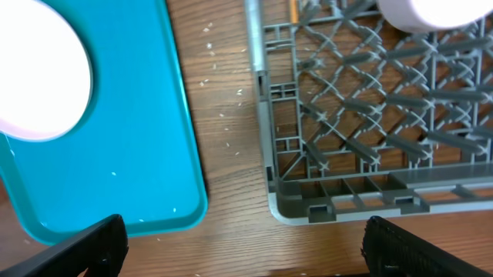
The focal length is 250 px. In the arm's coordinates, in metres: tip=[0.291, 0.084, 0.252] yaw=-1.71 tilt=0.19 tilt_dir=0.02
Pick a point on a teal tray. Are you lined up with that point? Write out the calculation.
Teal tray: pixel (119, 168)
Going straight down, the gripper lands at: (251, 118)
Offset right in the image: about -0.199 m
Offset up in the image: about -0.078 m
Image right, in the arm's axes = (cos(yaw), sin(yaw)) = (cos(-1.71), sin(-1.71)) = (-0.139, -0.990)
Image up, in the arm's axes = (-sin(yaw), cos(yaw)) = (0.990, -0.139)
Move = offset right * image right + offset up * image up = -0.199 * (-0.139, -0.990) + (-0.078) * (0.990, -0.139) = (-0.050, 0.208) m
Goal = tip + move = (0.291, 0.084) + (-0.050, 0.208) = (0.241, 0.292) m
Length of the move = sqrt((-0.050)^2 + 0.208^2) = 0.214 m
Lined up (within 0.02 m)? 0.214 >= 0.02, so no
